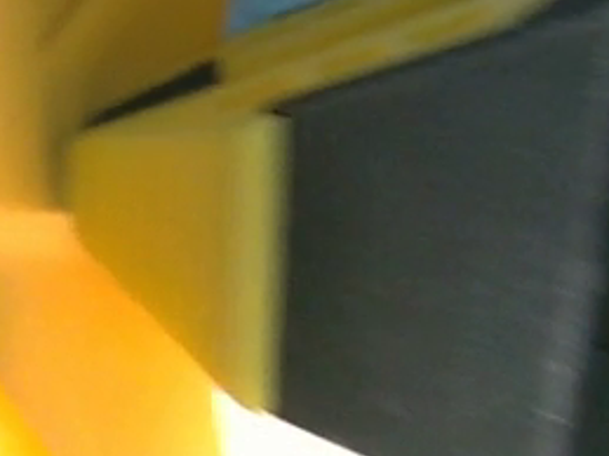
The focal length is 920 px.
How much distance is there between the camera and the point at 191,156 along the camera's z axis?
3.88 inches

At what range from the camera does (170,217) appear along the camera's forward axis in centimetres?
10.5

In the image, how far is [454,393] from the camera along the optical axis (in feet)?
0.337

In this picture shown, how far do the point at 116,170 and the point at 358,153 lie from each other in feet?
0.109

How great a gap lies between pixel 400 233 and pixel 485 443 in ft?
0.087

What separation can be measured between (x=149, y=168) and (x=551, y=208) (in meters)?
0.044

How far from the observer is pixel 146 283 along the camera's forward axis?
11.2 centimetres

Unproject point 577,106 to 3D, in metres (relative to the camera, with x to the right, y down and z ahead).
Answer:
(0.025, -0.011, 0.090)

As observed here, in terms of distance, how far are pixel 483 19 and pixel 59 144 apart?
0.059m

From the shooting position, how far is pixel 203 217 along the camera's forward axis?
10.0 cm

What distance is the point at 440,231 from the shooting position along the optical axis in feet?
0.314

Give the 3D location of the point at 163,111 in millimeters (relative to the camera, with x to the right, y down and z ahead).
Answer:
(-18, -15, 113)

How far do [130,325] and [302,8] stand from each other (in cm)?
5.7

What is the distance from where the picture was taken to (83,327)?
13.2cm

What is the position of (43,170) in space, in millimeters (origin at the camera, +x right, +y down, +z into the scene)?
(-36, -8, 122)

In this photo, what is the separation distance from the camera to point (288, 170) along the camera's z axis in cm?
9.4

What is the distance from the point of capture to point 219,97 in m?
0.110

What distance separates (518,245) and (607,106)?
0.052 feet
